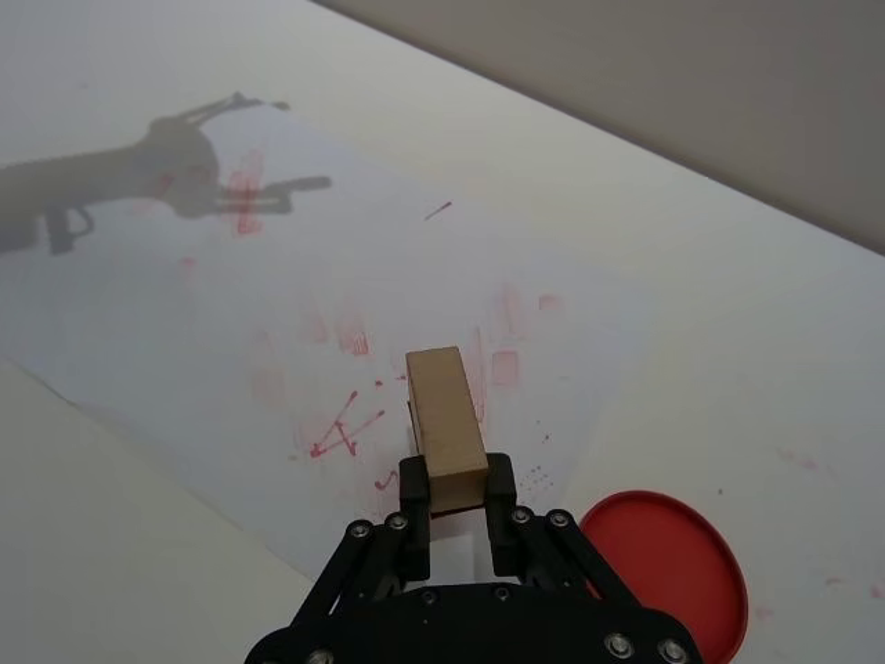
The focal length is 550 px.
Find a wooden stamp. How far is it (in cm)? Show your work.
Location: (445, 415)
Endpoints: (430, 349), (464, 509)
Span in the image = sqrt((464 - 430)**2 + (509 - 349)**2) = 164 px
Physical span ~ 5.1 cm
Distance = focal length * physical span / span in the image = 550 * 5.1 / 164 = 17.1 cm
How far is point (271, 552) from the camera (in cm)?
20.6
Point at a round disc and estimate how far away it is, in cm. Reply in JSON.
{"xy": [671, 560], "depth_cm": 20.1}
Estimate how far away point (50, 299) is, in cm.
25.7
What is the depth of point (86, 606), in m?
0.20
